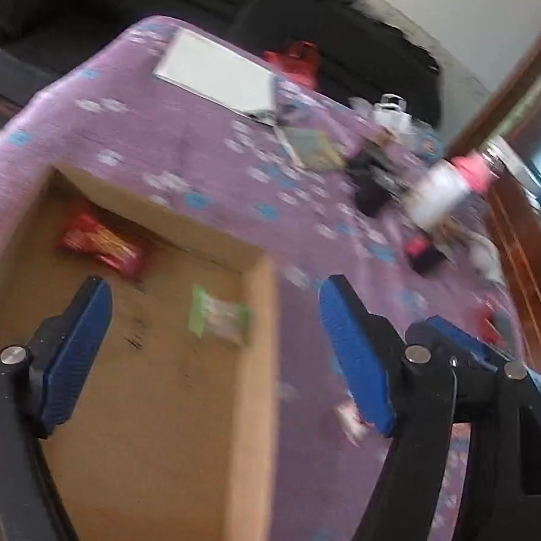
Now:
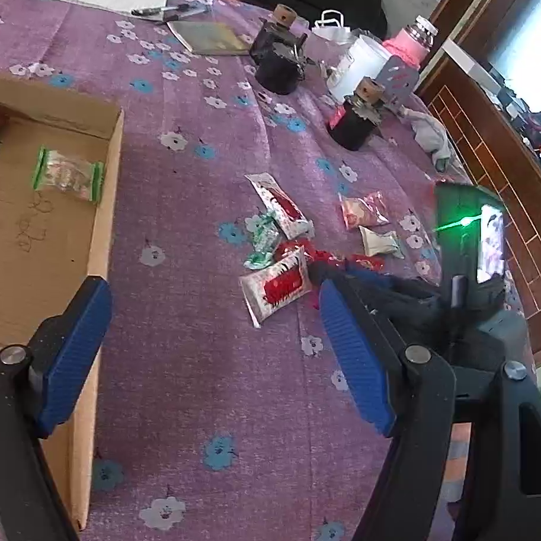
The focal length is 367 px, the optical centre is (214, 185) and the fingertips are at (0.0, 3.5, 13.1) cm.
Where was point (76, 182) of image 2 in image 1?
[227, 325]
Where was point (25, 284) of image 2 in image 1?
[189, 423]
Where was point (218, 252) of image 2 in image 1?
[333, 385]
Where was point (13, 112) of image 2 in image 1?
[157, 237]
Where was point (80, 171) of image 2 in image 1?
[230, 314]
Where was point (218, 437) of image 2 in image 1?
[322, 528]
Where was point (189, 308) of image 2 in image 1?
[313, 435]
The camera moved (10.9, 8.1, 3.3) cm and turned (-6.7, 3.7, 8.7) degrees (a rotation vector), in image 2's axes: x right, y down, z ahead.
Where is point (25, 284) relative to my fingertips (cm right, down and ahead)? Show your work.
In image 1: (189, 423)
Lens distortion: too large to triangulate
Estimated depth ≈ 20.1 cm
Right of the camera ≈ -11.8 cm
Down from the camera ≈ 6.1 cm
Offset = (right, down, depth) - fingertips = (-11.8, 6.1, 20.1) - (0.0, 3.5, 13.1) = (-11.8, 2.6, 7.0) cm
Between the fingers? no
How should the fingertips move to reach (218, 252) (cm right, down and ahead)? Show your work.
In image 1: (333, 385)
Lens distortion: too large to triangulate
Estimated depth ≈ 28.4 cm
Right of the camera = (x - centre x) * depth / focal length = (218 - 214) * 28.4 / 367 = 0.3 cm
Down from the camera = (y - centre y) * depth / focal length = (252 - 185) * 28.4 / 367 = 5.2 cm
Offset = (right, down, depth) - fingertips = (0.3, 5.2, 28.4) - (0.0, 3.5, 13.1) = (0.3, 1.7, 15.3) cm
Between the fingers? no
